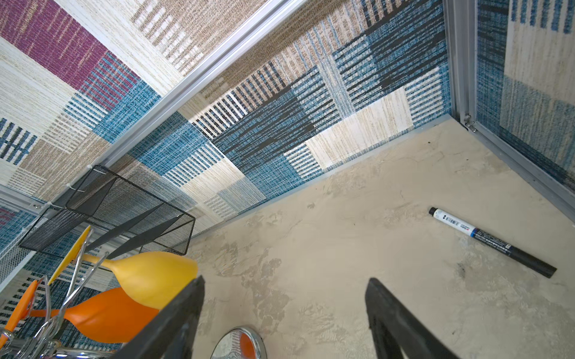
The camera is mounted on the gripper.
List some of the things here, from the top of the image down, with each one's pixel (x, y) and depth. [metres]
yellow plastic spoon: [152, 279], 0.312 m
orange plastic spoon: [110, 316], 0.315 m

